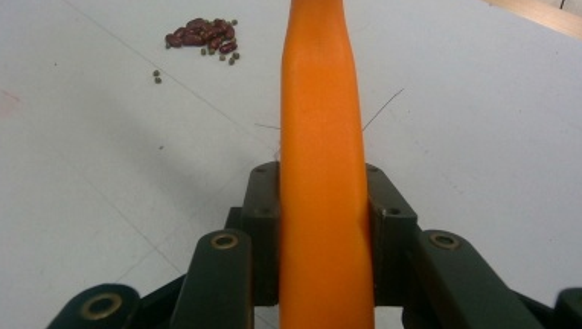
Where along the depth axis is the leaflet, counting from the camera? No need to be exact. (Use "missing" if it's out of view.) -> missing
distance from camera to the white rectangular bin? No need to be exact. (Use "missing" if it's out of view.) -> missing
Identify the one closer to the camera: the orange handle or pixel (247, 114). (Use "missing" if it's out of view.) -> the orange handle
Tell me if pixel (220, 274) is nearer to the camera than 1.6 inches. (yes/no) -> no
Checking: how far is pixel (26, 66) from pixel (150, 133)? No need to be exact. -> about 5 inches
